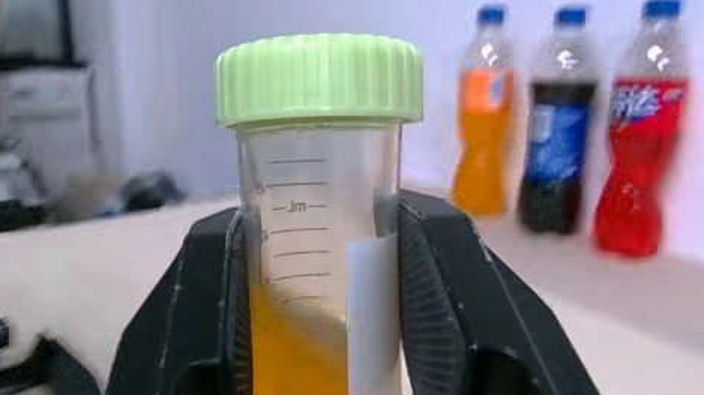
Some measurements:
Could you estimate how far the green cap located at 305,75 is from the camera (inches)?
It's about 3.2 in away.
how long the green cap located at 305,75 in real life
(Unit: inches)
Estimated 1.2 in.
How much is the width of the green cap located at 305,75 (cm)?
Approximately 1.1 cm.
